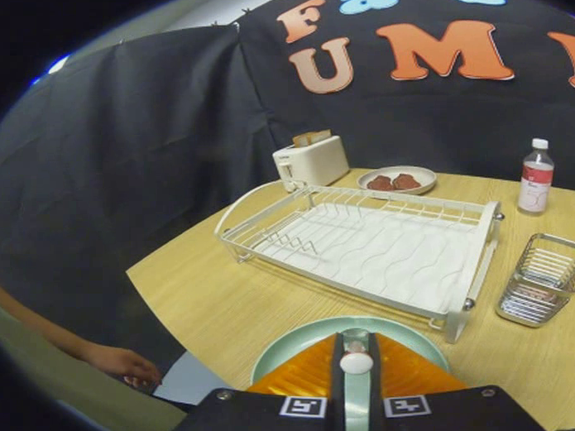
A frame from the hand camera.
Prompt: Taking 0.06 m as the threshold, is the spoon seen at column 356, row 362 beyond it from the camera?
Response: yes

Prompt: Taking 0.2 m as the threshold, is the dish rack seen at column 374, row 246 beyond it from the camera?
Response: yes

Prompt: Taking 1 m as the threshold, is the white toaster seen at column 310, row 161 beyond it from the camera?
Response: no

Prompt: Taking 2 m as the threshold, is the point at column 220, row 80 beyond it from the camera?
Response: no

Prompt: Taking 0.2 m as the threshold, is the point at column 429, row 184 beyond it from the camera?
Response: yes

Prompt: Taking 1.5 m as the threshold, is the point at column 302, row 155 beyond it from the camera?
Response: no

